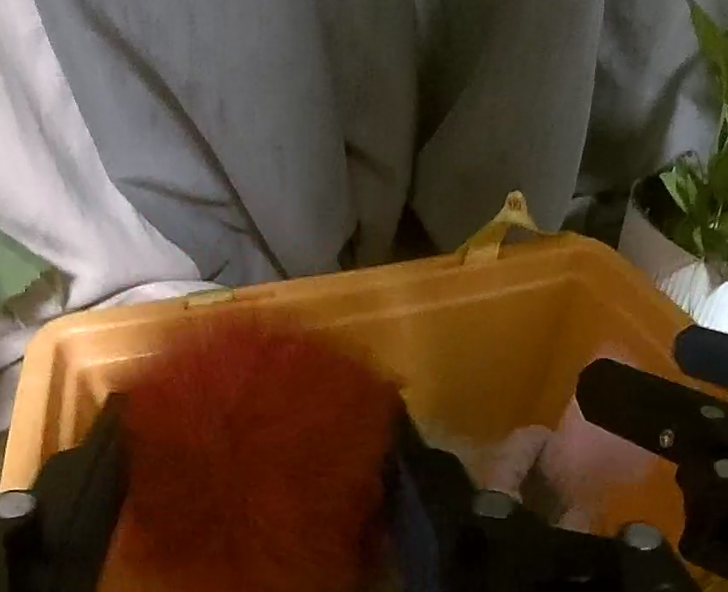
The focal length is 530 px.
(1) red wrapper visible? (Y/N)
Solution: N
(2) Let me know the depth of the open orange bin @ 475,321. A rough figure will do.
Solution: 26 cm
